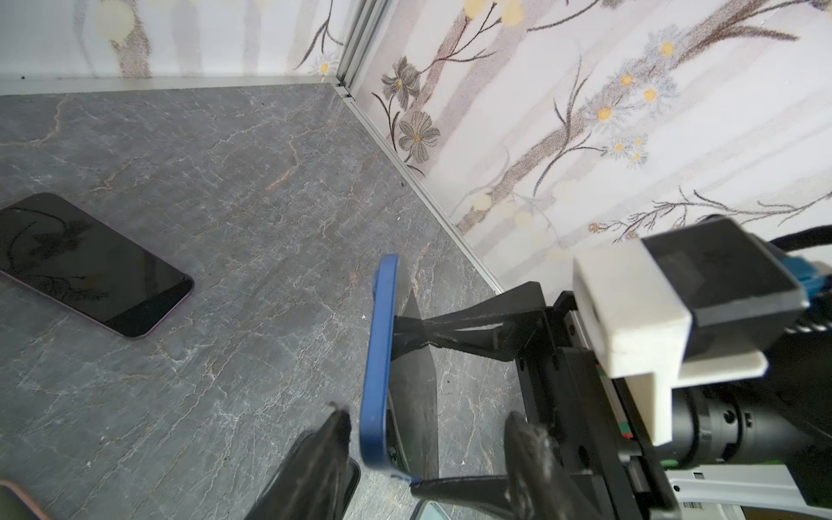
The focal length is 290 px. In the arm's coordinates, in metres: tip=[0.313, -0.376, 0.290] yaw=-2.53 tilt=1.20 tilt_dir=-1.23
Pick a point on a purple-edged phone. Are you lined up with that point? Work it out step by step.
Purple-edged phone: at (134, 297)
Where the gripper would land if lowered vertically: (255, 471)
Offset right in the picture ≈ -0.145 m
Offset up in the picture ≈ 0.122 m
Picture right, in the arm's axes = (cos(yaw), sin(yaw)) = (cos(-2.53), sin(-2.53)) = (-0.819, -0.574)
Picture up, in the arm's axes = (-sin(yaw), cos(yaw)) = (0.574, -0.819)
Move = offset right × picture right + offset up × picture up = -0.145 × (-0.819, -0.574) + 0.122 × (0.574, -0.819) = (0.189, -0.017) m
New position = tip + move = (0.313, -0.376) + (0.189, -0.017) = (0.502, -0.393) m
Length of the move = √(0.189² + (-0.017)²) = 0.190 m
Lined up (within 0.02 m)? 0.190 ≥ 0.02, so no
